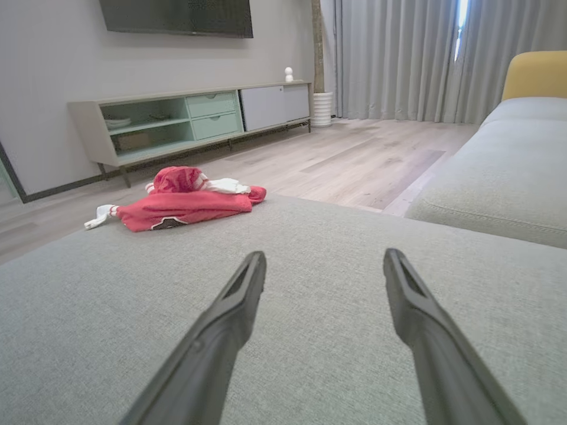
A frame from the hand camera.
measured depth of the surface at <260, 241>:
37 cm
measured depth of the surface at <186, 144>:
220 cm
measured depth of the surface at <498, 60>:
275 cm
